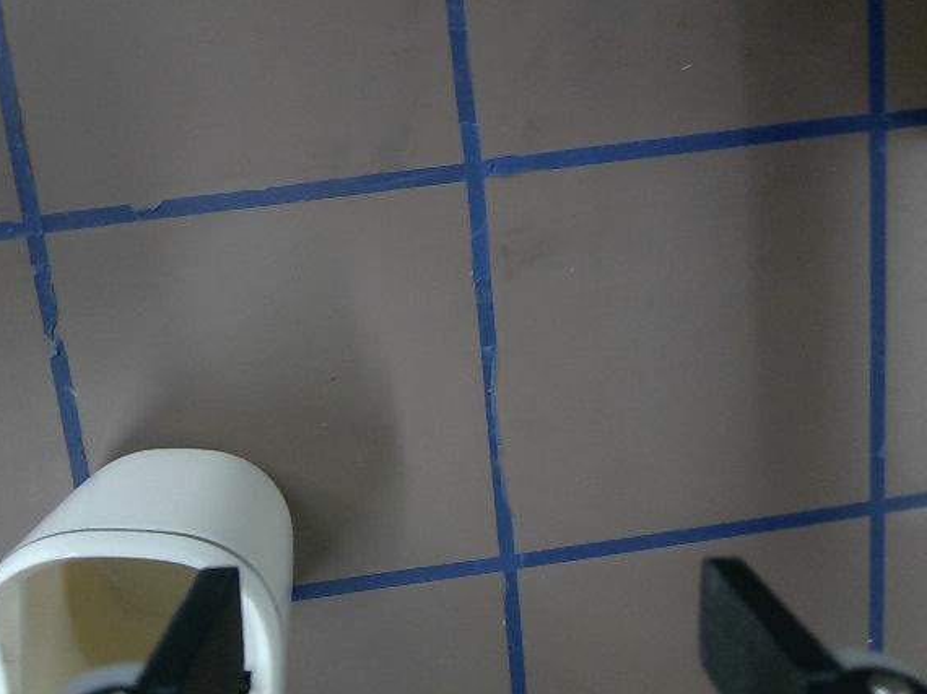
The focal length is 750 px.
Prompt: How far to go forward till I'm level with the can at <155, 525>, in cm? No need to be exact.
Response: The approach depth from the fingertips to the can at <155, 525> is about 15 cm.

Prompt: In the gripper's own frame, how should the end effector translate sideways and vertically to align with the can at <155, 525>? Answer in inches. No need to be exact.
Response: In the end effector's frame, pointing the fingers straight at the can at <155, 525> calls for a shift of 5 in to the left and 2 in down.

